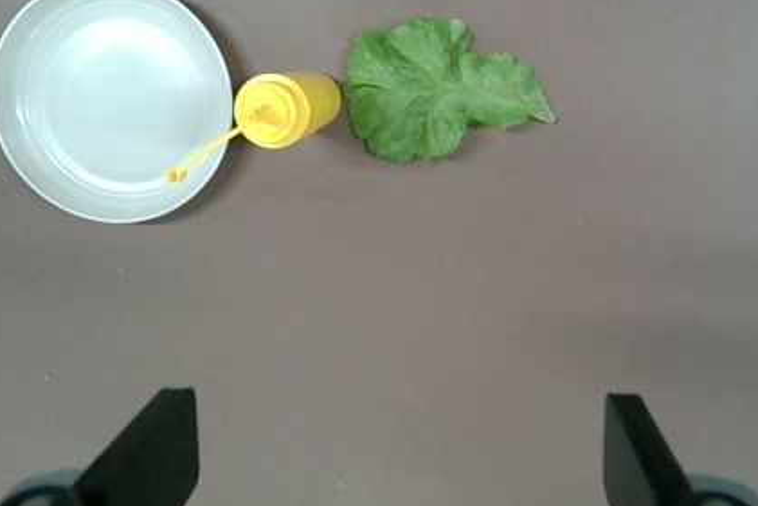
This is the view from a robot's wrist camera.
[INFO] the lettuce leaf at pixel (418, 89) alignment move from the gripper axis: 1 cm left, 7 cm up.
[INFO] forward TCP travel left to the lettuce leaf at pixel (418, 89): 41 cm.
